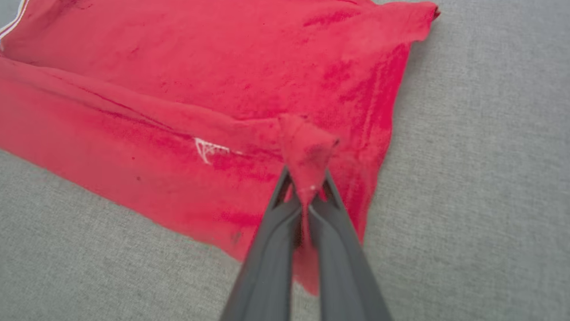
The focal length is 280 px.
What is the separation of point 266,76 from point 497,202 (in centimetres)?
17.4

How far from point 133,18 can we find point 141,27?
0.083 ft

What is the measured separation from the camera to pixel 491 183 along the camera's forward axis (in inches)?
6.15

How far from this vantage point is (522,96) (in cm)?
17.8

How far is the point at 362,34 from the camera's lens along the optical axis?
212 mm

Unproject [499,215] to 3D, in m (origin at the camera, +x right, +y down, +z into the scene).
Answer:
(0.120, 0.031, 0.148)

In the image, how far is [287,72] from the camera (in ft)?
0.694

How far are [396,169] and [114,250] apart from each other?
0.183 meters

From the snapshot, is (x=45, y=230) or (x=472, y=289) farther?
(x=45, y=230)

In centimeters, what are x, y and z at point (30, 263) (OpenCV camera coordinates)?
(-16.9, 6.8, 19.0)

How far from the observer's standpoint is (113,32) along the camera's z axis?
27.5cm

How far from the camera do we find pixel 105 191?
0.196 meters

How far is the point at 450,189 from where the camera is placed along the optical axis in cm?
15.8

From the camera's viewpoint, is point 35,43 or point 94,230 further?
point 35,43

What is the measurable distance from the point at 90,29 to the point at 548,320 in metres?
0.421

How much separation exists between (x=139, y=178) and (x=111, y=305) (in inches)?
2.98

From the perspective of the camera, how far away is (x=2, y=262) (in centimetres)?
19.4

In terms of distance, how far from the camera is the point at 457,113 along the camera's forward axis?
178 mm

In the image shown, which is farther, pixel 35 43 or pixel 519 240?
pixel 35 43

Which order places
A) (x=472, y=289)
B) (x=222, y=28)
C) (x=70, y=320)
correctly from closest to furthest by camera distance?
(x=472, y=289) < (x=70, y=320) < (x=222, y=28)

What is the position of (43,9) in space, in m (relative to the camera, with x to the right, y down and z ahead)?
(-0.263, -0.164, 0.299)

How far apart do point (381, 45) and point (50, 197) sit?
0.265m

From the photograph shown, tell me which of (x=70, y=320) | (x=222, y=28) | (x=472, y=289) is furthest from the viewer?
(x=222, y=28)
